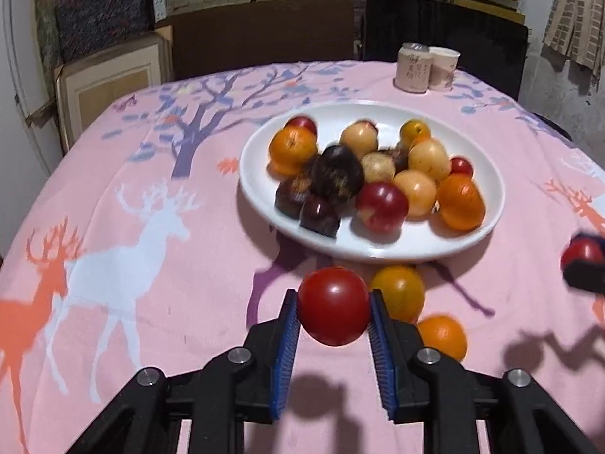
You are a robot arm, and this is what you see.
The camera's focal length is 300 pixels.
Operator: How wide is the red tomato at column 332, row 299, so I know how far to open the claw in cm?
Robot: ~2.7 cm
Operator: Depth reading at the pink deer-print cloth in cm?
Robot: ~20.9 cm
Operator: please estimate depth for the paper cup at column 444, row 58
(Unit: cm)
Robot: ~49.4 cm
Operator: Which one is closer up, the red tomato at column 332, row 299 or the white plate?
Robot: the red tomato
